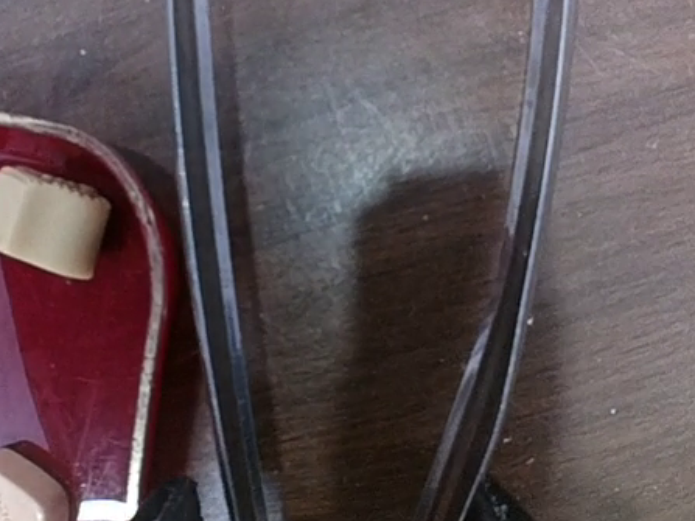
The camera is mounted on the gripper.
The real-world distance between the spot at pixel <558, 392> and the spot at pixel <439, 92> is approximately 0.06 m.
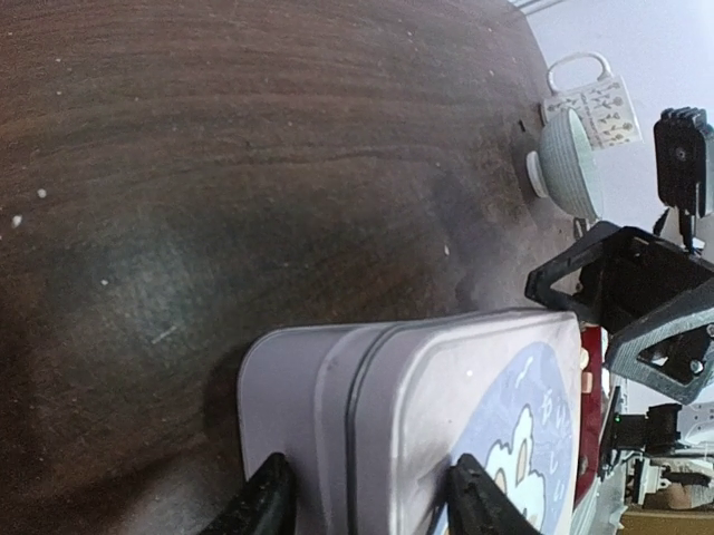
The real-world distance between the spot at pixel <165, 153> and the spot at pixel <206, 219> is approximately 0.03 m.
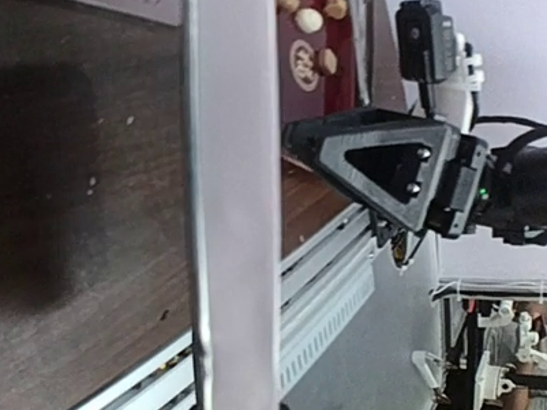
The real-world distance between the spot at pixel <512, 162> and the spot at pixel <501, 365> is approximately 1.24 m.
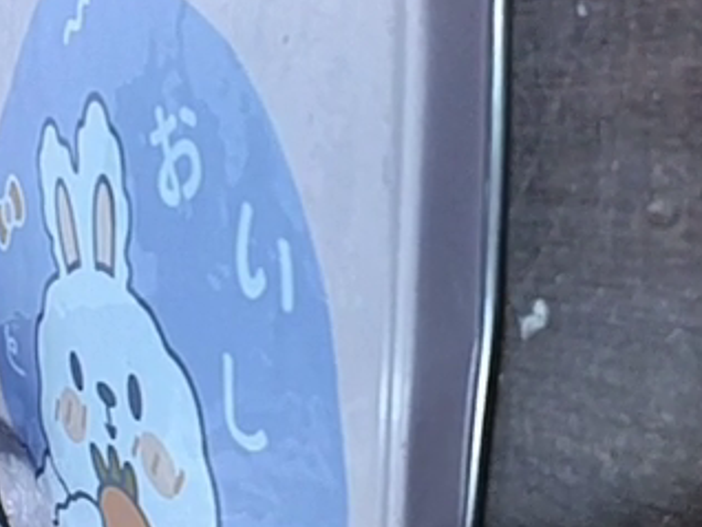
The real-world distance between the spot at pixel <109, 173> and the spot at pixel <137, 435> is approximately 0.05 m.
